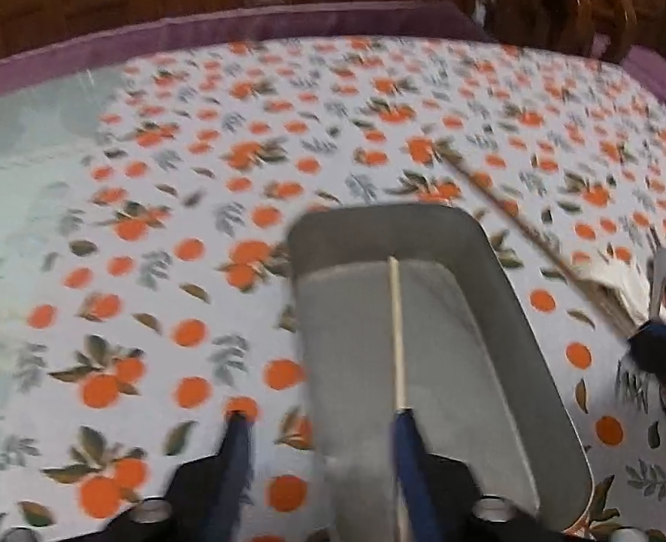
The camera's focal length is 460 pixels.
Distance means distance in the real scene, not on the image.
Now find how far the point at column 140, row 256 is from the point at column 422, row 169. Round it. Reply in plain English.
They're about 0.25 meters apart.
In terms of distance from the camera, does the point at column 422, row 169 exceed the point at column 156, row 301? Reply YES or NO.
YES.
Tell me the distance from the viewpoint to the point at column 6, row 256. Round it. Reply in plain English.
Around 0.33 meters.
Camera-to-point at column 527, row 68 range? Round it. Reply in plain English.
Roughly 0.61 meters.
